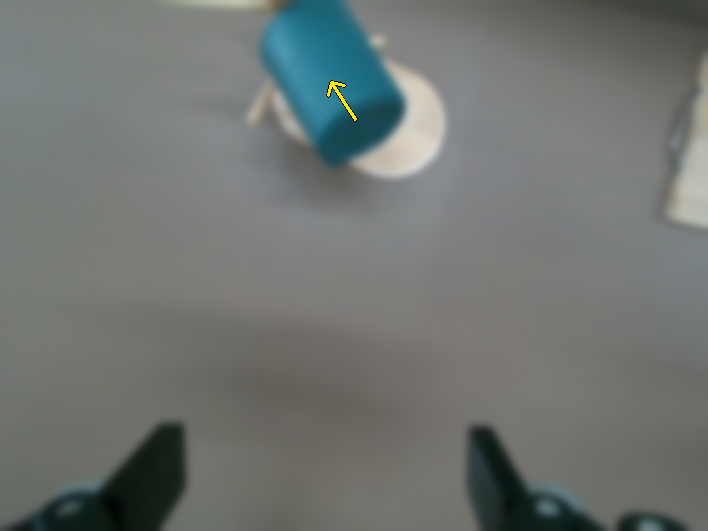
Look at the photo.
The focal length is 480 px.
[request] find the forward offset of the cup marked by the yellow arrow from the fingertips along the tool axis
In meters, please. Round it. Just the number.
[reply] 0.18
